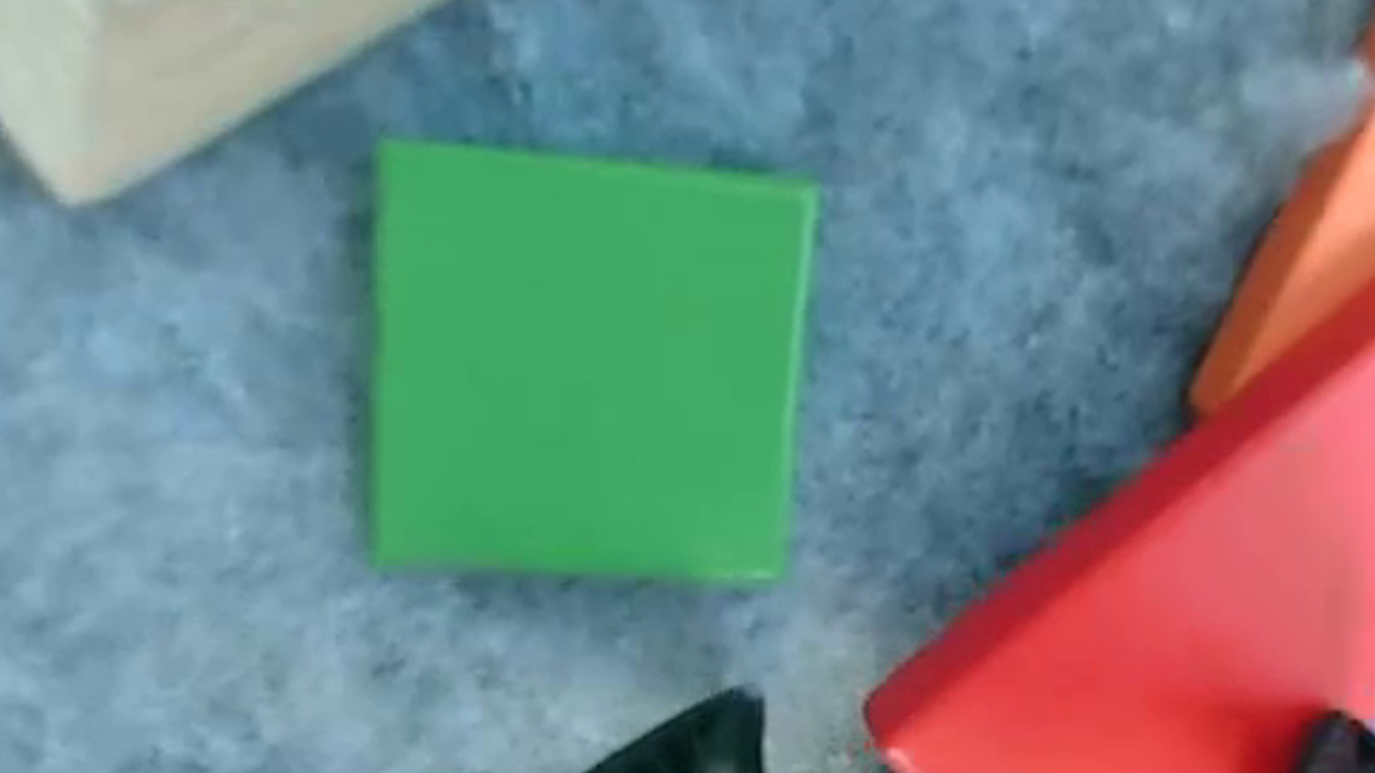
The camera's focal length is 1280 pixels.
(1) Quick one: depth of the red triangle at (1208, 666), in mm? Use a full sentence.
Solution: The red triangle at (1208, 666) lies at roughly 109mm from the camera.
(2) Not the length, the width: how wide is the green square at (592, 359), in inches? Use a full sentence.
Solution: In reality, the green square at (592, 359) is 1.4in wide.
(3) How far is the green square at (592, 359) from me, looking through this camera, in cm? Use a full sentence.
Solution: The estimated depth of the green square at (592, 359) from the camera is 10.5cm.
